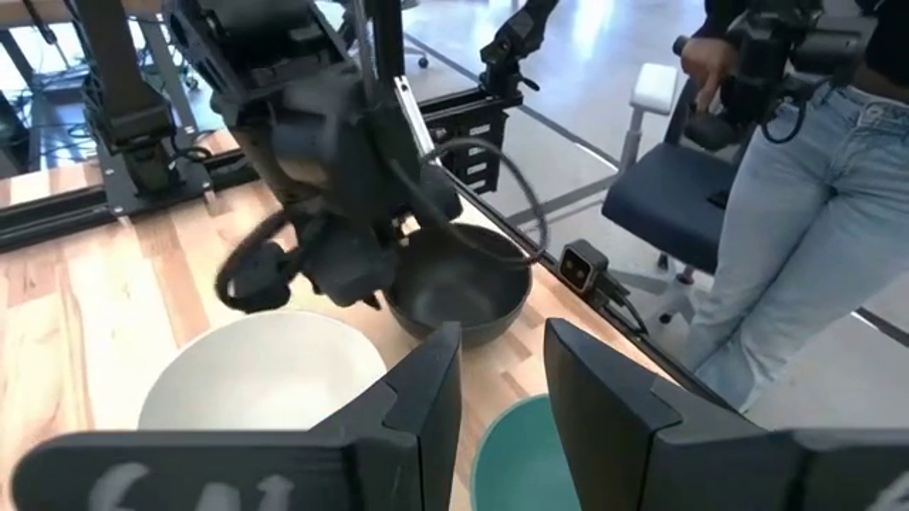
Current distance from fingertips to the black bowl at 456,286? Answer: 40.5 centimeters, roughly.
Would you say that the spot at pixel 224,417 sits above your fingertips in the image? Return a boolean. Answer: False.
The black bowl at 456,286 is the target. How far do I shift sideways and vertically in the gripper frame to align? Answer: The in-plane displacement from the gripper axis to the black bowl at 456,286 amounts to 1.4 centimeters to the left and 14.7 centimeters down.
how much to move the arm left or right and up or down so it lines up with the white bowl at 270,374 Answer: Slide 15.5 centimeters to the left and 14.5 centimeters down.
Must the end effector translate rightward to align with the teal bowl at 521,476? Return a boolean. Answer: True
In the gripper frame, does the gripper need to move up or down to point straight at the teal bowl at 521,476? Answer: To aim directly at the teal bowl at 521,476, the end effector must shift, in its own frame, down.
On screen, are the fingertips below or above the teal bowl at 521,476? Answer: The fingertips appear above the teal bowl at 521,476 in the picture.
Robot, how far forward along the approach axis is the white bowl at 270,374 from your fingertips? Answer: 20.2 centimeters in the pointing direction.
